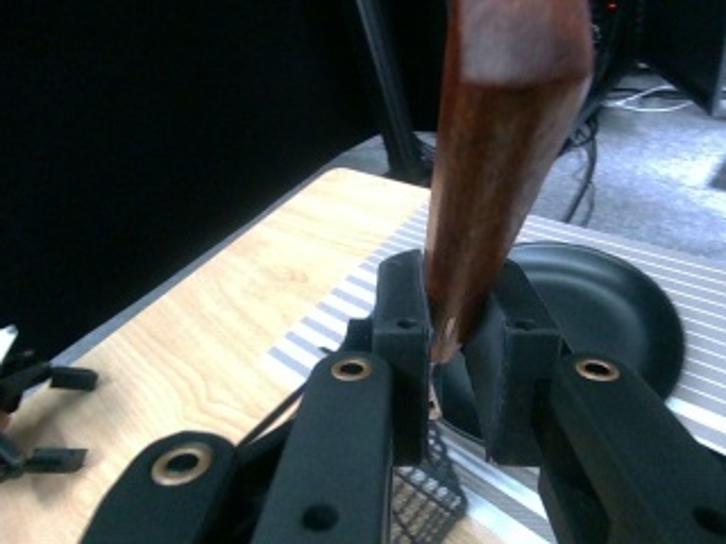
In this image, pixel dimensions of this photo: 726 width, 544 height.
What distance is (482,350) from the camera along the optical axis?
8.9 centimetres

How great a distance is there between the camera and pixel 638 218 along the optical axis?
1.276m

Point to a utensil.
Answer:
(500, 123)

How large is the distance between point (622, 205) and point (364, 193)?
99.7 cm

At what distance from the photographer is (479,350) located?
0.091 meters

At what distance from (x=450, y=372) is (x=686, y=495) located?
0.351m

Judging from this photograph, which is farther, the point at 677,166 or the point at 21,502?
the point at 677,166

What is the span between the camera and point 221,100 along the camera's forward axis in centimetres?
106.4

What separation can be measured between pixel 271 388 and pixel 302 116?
0.943 m

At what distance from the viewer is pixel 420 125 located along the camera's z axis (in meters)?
1.698

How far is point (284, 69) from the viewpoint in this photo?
3.866 feet

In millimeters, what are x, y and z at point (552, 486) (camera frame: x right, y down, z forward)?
(29, 33, 73)

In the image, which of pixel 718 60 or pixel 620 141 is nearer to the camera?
pixel 718 60

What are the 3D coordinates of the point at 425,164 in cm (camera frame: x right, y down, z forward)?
(21.6, -37.0, 168.4)

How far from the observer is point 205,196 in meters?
1.078

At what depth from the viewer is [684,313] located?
37.8 cm

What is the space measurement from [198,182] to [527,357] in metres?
1.071

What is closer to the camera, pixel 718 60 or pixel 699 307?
pixel 699 307
